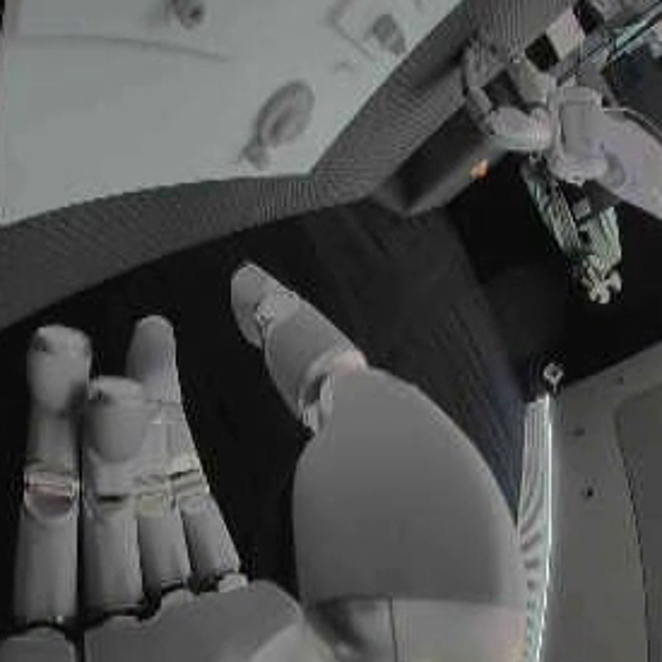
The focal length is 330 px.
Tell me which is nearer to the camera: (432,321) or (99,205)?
(99,205)

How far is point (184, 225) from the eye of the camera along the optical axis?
30.3 cm

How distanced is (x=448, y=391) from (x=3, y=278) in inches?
55.59

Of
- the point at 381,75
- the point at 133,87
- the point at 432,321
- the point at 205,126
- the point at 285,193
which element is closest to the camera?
the point at 133,87

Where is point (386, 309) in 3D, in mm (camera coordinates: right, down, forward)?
(209, -67, 1247)

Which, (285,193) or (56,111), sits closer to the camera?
(56,111)

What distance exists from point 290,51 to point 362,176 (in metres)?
0.395

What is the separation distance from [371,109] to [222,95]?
0.823 ft

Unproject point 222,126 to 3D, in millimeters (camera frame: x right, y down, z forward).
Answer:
(-73, -125, 221)

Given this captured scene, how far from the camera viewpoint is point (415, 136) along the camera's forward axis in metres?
0.590

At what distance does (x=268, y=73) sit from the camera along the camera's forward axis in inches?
8.24

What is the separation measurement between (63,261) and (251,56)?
18.3cm

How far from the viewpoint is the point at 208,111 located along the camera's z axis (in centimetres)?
19.8

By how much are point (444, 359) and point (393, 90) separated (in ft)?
3.722

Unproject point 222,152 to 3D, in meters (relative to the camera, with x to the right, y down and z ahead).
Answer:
(-0.083, -0.121, 0.249)

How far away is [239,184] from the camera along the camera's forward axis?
1.056 ft

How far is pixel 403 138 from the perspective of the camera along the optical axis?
0.560m

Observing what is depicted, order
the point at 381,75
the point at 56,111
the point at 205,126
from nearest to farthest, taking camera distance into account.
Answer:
the point at 56,111
the point at 205,126
the point at 381,75

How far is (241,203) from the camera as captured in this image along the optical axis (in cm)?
35.9

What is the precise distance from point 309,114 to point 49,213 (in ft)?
0.719

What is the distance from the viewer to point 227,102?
0.204m

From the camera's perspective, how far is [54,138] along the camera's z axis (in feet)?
0.384

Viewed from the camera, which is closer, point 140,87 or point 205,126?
point 140,87
